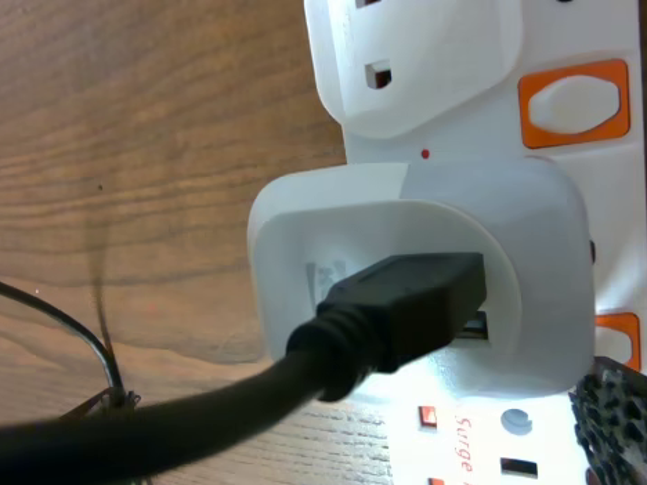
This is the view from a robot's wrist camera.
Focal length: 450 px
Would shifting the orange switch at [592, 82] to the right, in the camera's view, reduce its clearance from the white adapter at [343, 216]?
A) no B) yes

A

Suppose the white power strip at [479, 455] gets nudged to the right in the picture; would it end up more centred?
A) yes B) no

B

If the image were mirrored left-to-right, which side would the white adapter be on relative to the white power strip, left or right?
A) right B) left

A

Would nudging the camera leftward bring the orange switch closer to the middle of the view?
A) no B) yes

A

